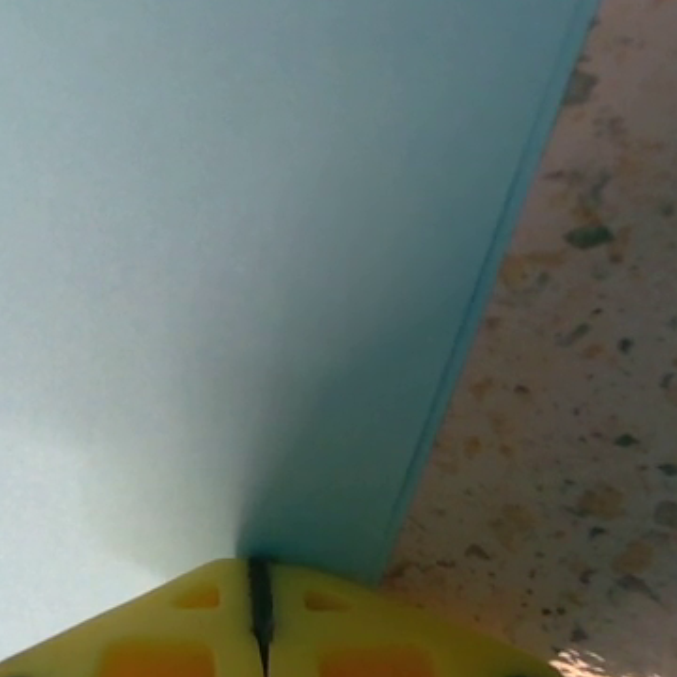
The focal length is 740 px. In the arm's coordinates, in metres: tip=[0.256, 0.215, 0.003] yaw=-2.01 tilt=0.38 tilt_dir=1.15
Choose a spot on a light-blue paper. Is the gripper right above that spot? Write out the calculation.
Light-blue paper: pixel (115, 177)
Where the gripper would land: (269, 598)
Offset right in the picture ≈ -0.016 m
Offset up in the picture ≈ 0.053 m
Picture right, in the arm's axes = (cos(yaw), sin(yaw)) = (cos(-2.01), sin(-2.01)) = (-0.425, -0.905)
Picture up, in the arm's axes = (-sin(yaw), cos(yaw)) = (0.905, -0.425)
Move = offset right * picture right + offset up * picture up = -0.016 * (-0.425, -0.905) + 0.053 * (0.905, -0.425) = (0.055, -0.008) m
New position = tip + move = (0.256, 0.215) + (0.055, -0.008) = (0.311, 0.207) m
Length of the move = sqrt(0.055^2 + (-0.008)^2) = 0.056 m
Lined up (within 0.02 m)? 0.056 >= 0.02, so no
